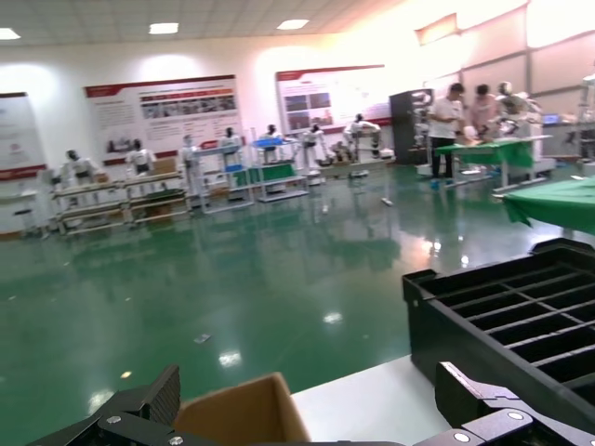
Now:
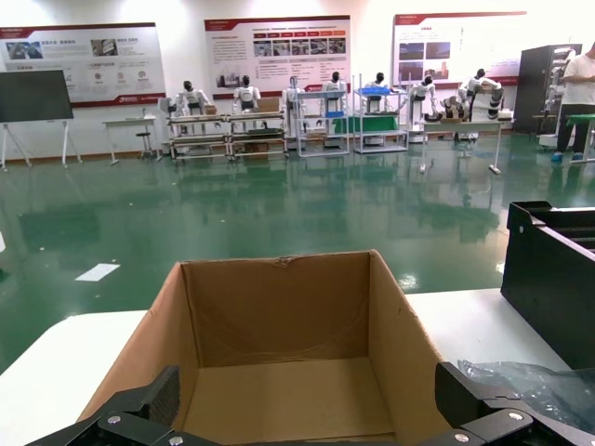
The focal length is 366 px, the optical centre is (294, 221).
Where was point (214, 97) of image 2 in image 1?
[104, 163]
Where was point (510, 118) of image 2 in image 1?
[391, 156]
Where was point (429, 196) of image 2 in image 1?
[336, 234]
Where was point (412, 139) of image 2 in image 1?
[311, 182]
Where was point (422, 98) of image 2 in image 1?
[313, 143]
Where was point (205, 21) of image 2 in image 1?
[86, 88]
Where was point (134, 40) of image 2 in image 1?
[1, 112]
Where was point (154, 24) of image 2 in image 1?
[25, 94]
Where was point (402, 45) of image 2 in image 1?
[286, 98]
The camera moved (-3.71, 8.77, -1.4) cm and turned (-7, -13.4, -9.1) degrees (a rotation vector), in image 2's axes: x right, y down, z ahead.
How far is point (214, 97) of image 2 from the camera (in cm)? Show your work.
Match in image 1: (104, 163)
Lens distortion: small
Corrected for the turn = (104, 163) rotated by (7, 13.4, 9.1) degrees = (212, 101)
Disparity in y = 101 - 97 = 4 px, too small to triangulate
Depth by eye ≈ 672.1 cm
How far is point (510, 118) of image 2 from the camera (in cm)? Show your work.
Match in image 1: (391, 156)
Lens distortion: small
Corrected for the turn = (391, 156) rotated by (7, 13.4, 9.1) degrees = (510, 125)
Disparity in y = 125 - 118 = 7 px, too small to triangulate
Depth by eye ≈ 385.7 cm
